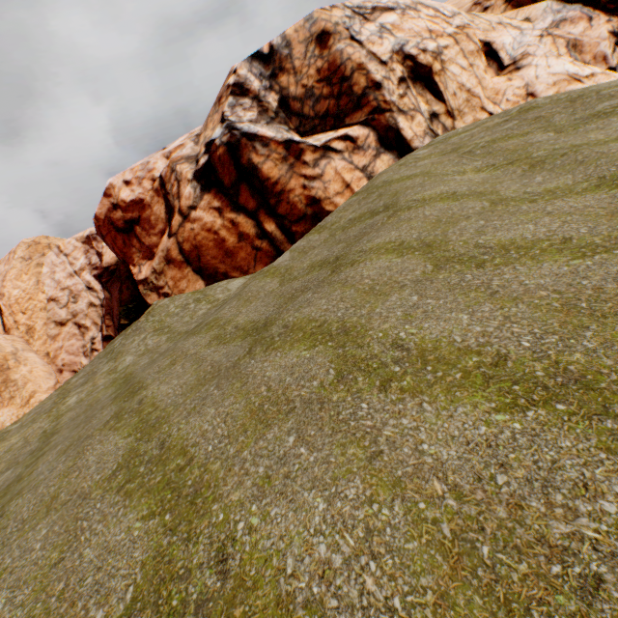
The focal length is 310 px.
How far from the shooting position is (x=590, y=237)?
191 inches

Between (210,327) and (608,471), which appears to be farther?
(210,327)

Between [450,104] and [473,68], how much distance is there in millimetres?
3617

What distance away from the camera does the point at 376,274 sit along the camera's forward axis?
664cm

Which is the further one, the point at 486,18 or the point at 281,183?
the point at 486,18

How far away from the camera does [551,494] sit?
216cm

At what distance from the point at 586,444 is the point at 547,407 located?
43 centimetres

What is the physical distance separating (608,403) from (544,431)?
21.9 inches

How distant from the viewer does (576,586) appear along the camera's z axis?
5.69ft

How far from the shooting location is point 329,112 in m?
19.5

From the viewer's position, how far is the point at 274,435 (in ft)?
12.8

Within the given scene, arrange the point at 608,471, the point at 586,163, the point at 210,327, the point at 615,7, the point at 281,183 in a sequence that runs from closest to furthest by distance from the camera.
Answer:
the point at 608,471 < the point at 586,163 < the point at 210,327 < the point at 281,183 < the point at 615,7

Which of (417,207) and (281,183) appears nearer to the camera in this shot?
(417,207)

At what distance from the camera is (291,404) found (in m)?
4.32

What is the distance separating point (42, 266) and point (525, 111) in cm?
6878

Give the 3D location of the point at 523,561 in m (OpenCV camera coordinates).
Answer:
(1.34, 1.58, 1.93)

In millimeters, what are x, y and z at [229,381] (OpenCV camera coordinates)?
(-1540, 1409, 5973)

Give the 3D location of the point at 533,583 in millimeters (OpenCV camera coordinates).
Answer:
(1325, 1622, 1824)

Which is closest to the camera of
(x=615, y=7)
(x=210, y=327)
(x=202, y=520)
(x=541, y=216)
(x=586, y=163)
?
(x=202, y=520)

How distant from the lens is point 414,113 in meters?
18.3

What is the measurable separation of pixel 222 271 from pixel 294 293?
46.7 feet

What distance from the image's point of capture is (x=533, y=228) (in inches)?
228

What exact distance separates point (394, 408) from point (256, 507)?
1.75 m
